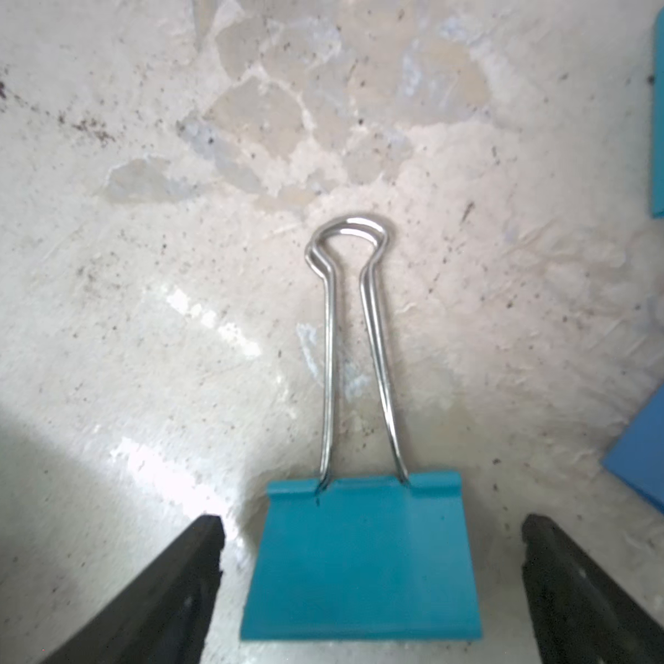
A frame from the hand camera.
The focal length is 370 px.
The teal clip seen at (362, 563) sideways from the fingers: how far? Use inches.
left by 0.1

